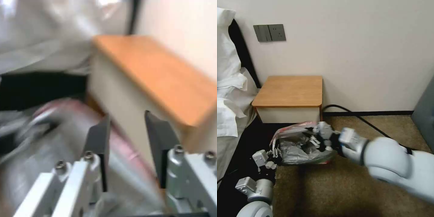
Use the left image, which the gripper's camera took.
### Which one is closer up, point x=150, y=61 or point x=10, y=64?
point x=10, y=64

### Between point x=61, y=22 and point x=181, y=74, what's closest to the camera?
point x=61, y=22

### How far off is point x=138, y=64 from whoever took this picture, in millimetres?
436 millimetres

